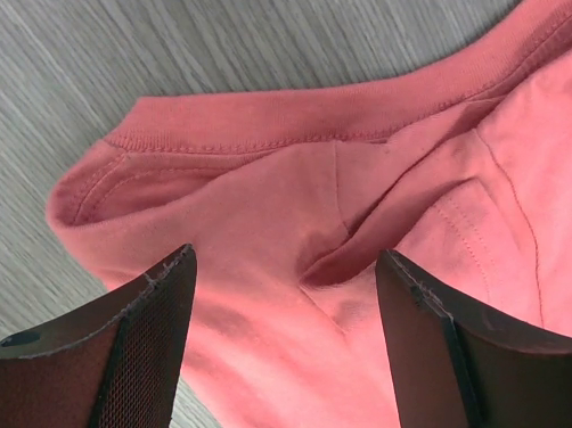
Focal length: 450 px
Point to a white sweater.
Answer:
not found
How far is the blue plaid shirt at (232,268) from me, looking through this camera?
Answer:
not in frame
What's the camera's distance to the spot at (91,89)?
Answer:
14.8 cm
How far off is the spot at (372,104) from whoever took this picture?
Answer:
16.1 cm
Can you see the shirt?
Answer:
yes
